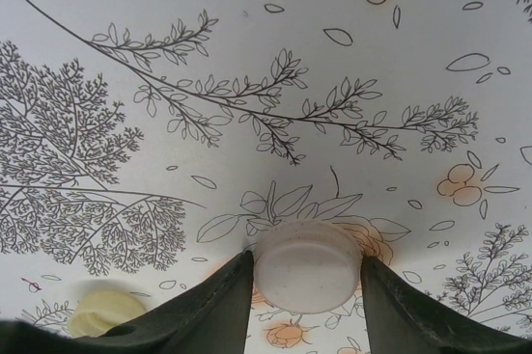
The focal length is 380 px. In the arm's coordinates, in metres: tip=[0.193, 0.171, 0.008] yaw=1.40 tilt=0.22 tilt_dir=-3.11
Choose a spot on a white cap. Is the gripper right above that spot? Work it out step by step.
White cap: at (309, 274)
Spot straight below the gripper: (306, 262)
Gap right in the picture ≈ 0.001 m
Gap up in the picture ≈ 0.005 m (as if seen from straight overhead; perspective puts the point's pixel below the landing spot)
Picture right, in the arm's axes = (cos(yaw), sin(yaw)) = (cos(1.40), sin(1.40)) = (0.170, 0.985)
Picture up, in the arm's axes = (-sin(yaw), cos(yaw)) = (-0.985, 0.170)
Move = gap right * picture right + gap up * picture up = 0.001 * (0.170, 0.985) + 0.005 * (-0.985, 0.170) = (-0.005, 0.002) m
New position = tip + move = (0.193, 0.171) + (-0.005, 0.002) = (0.188, 0.173) m
Length of the move = sqrt((-0.005)^2 + 0.002^2) = 0.005 m
Lined up (within 0.02 m)? 0.005 < 0.02, so yes
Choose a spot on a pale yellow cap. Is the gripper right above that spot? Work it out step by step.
Pale yellow cap: at (101, 313)
Spot straight below the gripper: (306, 262)
Gap right in the picture ≈ -0.092 m
Gap up in the picture ≈ -0.031 m
Picture right, in the arm's axes = (cos(yaw), sin(yaw)) = (cos(1.40), sin(1.40)) = (0.170, 0.985)
Picture up, in the arm's axes = (-sin(yaw), cos(yaw)) = (-0.985, 0.170)
Move = gap right * picture right + gap up * picture up = -0.092 * (0.170, 0.985) + (-0.031) * (-0.985, 0.170) = (0.015, -0.096) m
New position = tip + move = (0.193, 0.171) + (0.015, -0.096) = (0.208, 0.075) m
Length of the move = sqrt(0.015^2 + (-0.096)^2) = 0.097 m
Lined up (within 0.02 m)? 0.097 >= 0.02, so no
